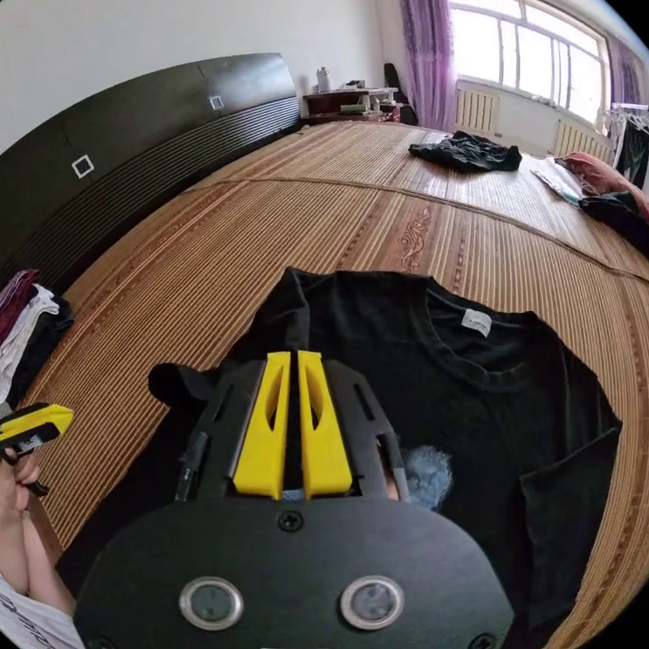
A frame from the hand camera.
<question>How far does the point at (178, 146) lie from the point of view of this shot? Use millimeters. Roughly is fine. Number only.</question>
<answer>1031</answer>
<question>How far does the point at (348, 242) lie from the point of view of this shot? Use millimeters. Roughly is fine. Number only.</question>
<answer>580</answer>
<question>How far does the point at (266, 150) lie from the point of view of this shot? Use millimeters. Roughly is fine. Number only.</question>
<answer>1275</answer>
<question>How far does the point at (213, 283) lie from the point of view of this shot? Use millimeters. Roughly is fine. Number only.</question>
<answer>555</answer>
<question>How far does the point at (400, 237) lie from the point of view of this shot? Use millimeters. Roughly is fine. Number only.</question>
<answer>570</answer>
<question>How far does the point at (369, 117) lie from the point of view of this shot? Use millimeters. Roughly is fine. Number only.</question>
<answer>1606</answer>
<question>Looking at this photo, what's the depth of the point at (403, 169)? Use millimeters. Roughly is fine. Number only.</question>
<answer>821</answer>
